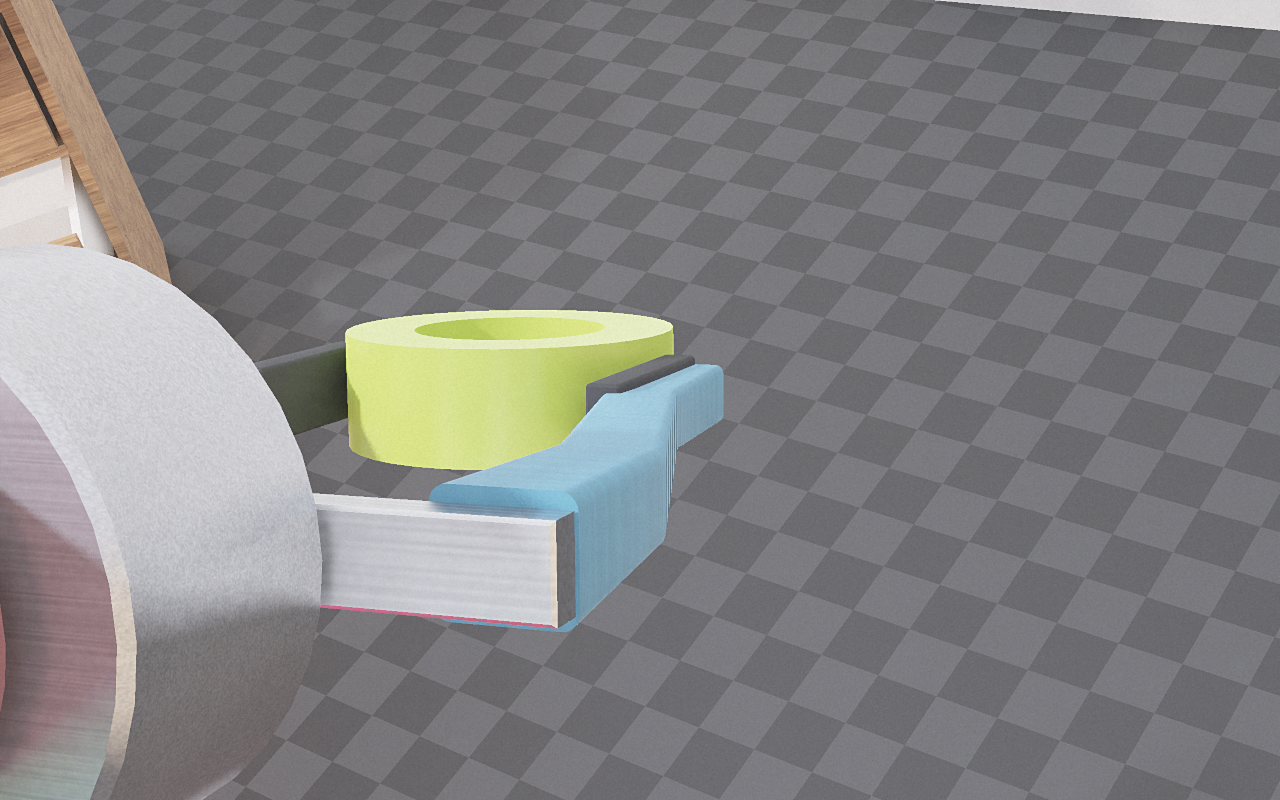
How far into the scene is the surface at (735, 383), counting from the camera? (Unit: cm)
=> Depth: 189 cm.
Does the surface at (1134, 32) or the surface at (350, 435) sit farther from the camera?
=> The surface at (1134, 32) is more distant.
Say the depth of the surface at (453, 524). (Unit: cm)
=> It's roughly 22 cm from the lens.
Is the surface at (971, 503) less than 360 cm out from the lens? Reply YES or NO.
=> YES.
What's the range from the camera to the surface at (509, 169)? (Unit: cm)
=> Somewhere near 222 cm.
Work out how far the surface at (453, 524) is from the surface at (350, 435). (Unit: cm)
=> Looks like 13 cm.
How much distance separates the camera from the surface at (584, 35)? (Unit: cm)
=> It's about 239 cm away.
